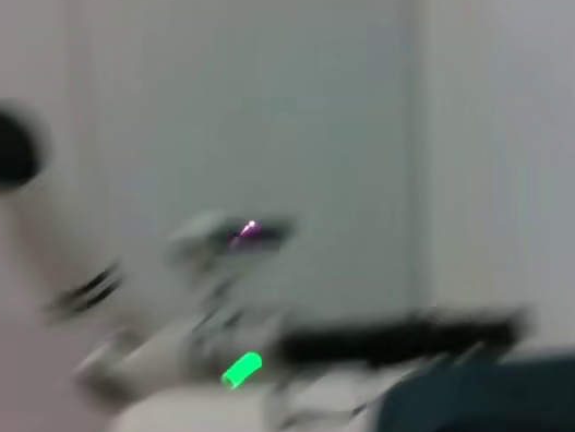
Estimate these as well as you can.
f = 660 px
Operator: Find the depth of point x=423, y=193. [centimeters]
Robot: roughly 118.7 centimeters
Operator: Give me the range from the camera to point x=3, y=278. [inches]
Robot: roughly 50.4 inches
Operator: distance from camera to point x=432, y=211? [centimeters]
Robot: roughly 117.7 centimeters
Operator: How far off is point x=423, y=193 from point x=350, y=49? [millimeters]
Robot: roughly 286 millimeters
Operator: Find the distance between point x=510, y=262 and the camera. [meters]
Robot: roughly 0.936 meters
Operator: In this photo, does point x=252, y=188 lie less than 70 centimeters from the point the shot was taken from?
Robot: no
